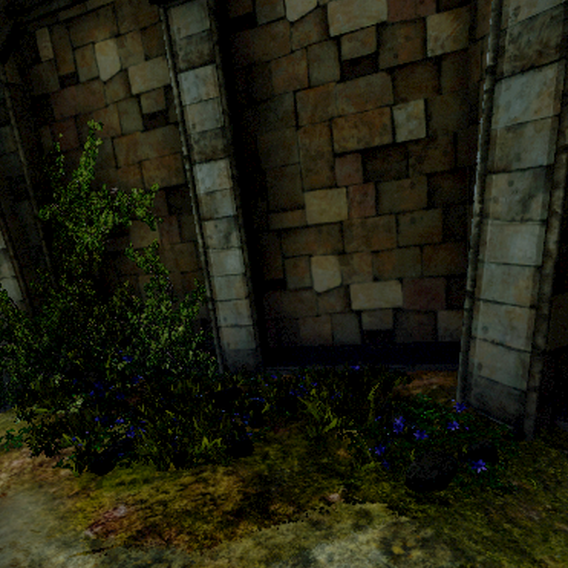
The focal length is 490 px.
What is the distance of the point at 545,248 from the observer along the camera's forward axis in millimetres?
4431

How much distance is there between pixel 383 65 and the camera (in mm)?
6665

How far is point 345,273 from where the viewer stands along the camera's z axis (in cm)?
712

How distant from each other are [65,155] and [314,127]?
14.2 ft

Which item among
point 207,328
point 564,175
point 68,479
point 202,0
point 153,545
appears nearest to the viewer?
point 153,545

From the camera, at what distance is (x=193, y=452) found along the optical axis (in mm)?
4866

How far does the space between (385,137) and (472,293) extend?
2.56 meters

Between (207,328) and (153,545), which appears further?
(207,328)

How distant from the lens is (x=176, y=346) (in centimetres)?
785

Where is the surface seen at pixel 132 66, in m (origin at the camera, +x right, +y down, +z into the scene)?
(-2.29, -3.14, 7.85)

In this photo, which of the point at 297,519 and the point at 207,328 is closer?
the point at 297,519

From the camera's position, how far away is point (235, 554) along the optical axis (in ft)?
11.3

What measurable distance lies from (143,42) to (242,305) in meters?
4.09

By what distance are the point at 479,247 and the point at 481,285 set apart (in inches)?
15.0

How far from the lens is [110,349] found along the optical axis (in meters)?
8.23

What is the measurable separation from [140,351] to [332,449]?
4456mm

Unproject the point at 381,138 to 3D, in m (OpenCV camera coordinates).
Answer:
(1.23, -1.78, 6.76)

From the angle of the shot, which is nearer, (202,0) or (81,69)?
(202,0)

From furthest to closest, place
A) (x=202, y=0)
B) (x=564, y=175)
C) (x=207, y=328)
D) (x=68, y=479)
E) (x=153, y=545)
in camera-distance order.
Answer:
(x=207, y=328) → (x=202, y=0) → (x=68, y=479) → (x=564, y=175) → (x=153, y=545)

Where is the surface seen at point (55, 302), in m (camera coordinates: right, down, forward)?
(-3.67, 0.33, 7.73)

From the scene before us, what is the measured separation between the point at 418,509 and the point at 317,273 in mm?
4063

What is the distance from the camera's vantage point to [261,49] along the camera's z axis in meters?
7.16

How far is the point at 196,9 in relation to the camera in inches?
268
